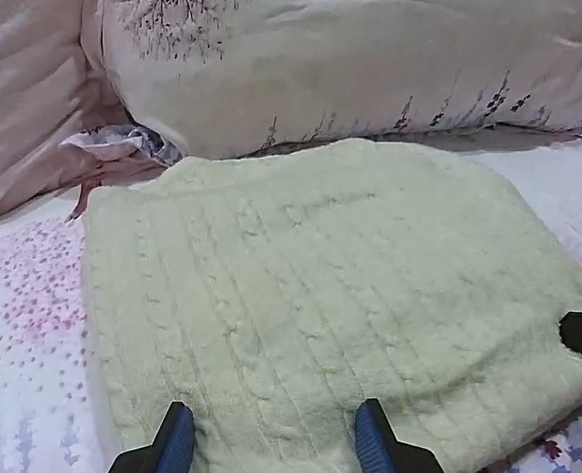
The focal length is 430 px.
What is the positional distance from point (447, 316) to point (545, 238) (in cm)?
10.4

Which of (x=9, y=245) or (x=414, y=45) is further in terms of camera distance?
(x=414, y=45)

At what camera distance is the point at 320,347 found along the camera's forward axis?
5.44 inches

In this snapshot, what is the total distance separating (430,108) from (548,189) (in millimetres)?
133

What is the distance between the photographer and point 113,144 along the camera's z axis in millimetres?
326

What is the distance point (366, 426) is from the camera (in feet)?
0.346

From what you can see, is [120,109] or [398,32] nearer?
[398,32]

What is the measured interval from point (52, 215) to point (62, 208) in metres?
0.011

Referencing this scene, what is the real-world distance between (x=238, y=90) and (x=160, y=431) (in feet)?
0.886

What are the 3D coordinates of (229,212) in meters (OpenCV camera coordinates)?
(-0.030, -0.012, 0.213)

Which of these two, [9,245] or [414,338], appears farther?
[9,245]

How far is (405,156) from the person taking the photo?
29.0cm

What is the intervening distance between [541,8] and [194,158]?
13.76 inches

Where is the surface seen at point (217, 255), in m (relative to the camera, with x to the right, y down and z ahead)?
(-0.031, 0.008, 0.182)

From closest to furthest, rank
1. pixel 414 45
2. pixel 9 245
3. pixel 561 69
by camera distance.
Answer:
pixel 9 245, pixel 414 45, pixel 561 69

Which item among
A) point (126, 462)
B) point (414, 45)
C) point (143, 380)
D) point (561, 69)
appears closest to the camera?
point (126, 462)

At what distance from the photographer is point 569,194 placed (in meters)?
0.353

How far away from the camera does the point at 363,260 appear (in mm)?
184

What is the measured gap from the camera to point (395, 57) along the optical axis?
1.058 feet

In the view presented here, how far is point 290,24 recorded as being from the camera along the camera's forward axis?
0.969ft

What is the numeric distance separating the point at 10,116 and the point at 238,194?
8.26 inches

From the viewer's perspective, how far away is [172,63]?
0.987 ft

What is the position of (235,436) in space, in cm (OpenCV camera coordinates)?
(-1.5, 5.5, 11.0)
